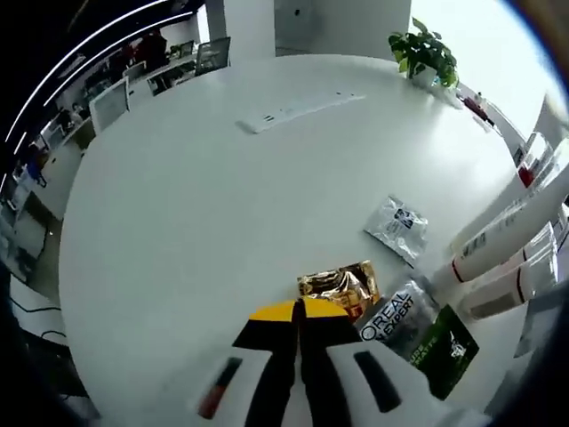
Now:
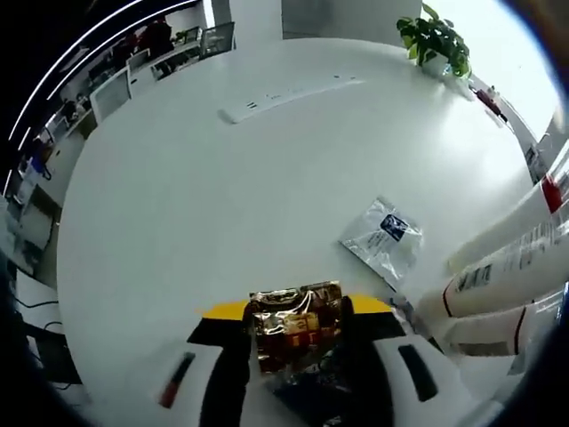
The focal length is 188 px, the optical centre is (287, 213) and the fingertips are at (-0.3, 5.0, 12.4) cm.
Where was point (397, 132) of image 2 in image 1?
[397, 142]
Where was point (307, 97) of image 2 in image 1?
[316, 112]
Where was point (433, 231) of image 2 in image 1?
[435, 223]
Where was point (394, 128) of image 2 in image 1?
[394, 138]
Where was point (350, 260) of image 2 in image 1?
[374, 244]
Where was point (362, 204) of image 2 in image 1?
[376, 200]
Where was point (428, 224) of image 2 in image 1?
[430, 217]
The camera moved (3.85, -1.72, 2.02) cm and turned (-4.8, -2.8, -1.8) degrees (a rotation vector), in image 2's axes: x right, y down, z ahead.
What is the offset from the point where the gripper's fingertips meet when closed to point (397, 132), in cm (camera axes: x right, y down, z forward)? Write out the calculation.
Same point in image 1: (397, 142)
Lens distortion: too large to triangulate
Depth ~ 20.7 cm
Right of the camera ~ 15.0 cm
Down from the camera ~ -10.9 cm
From the fingertips = (right, down, depth) - fingertips = (15.0, -10.9, 20.7) - (-0.3, 5.0, 12.4) = (15.3, -15.9, 8.3) cm
Between the fingers? no
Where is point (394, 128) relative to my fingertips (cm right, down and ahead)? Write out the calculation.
Same point in image 1: (394, 138)
Lens distortion: too large to triangulate
Depth ~ 21.2 cm
Right of the camera ~ 14.9 cm
Down from the camera ~ -11.8 cm
From the fingertips = (right, down, depth) - fingertips = (14.9, -11.8, 21.2) - (-0.3, 5.0, 12.4) = (15.2, -16.8, 8.8) cm
Between the fingers? no
